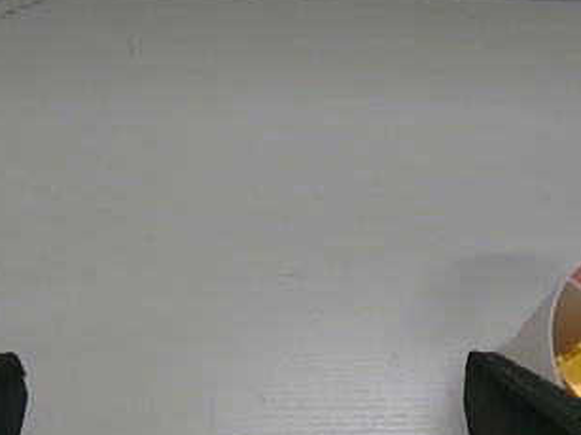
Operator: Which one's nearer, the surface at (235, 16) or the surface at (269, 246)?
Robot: The surface at (269, 246)
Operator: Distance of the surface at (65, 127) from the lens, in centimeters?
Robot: Around 52.7 centimetres
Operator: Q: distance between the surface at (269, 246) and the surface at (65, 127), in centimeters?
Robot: Around 17.1 centimetres
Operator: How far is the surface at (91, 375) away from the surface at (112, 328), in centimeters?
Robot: Around 3.3 centimetres
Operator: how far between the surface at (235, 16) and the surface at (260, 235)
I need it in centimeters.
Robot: Around 21.2 centimetres
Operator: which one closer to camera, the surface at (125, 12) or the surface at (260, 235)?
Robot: The surface at (260, 235)
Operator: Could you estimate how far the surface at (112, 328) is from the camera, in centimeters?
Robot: Around 44.4 centimetres
